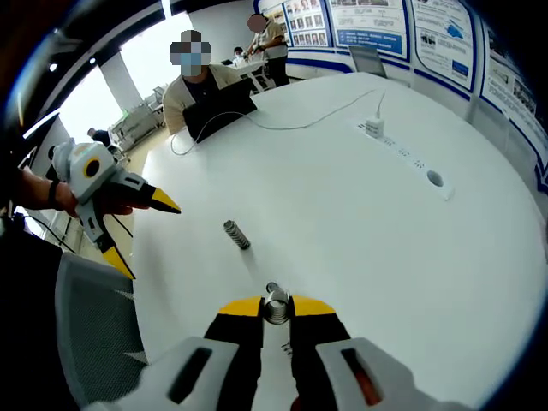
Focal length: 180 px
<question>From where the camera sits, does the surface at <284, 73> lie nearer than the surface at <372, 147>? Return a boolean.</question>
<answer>false</answer>
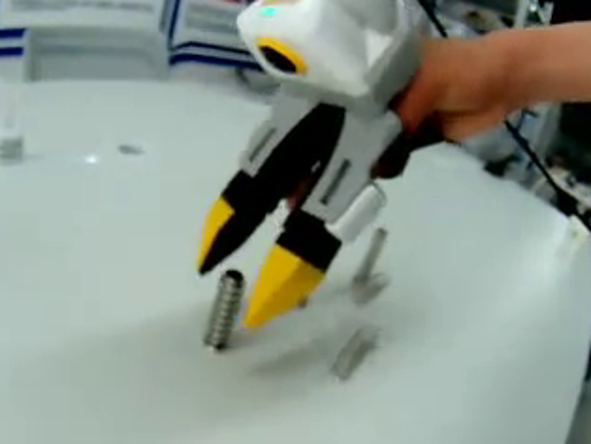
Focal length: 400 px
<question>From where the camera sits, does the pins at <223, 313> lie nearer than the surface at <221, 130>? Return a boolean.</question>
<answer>true</answer>
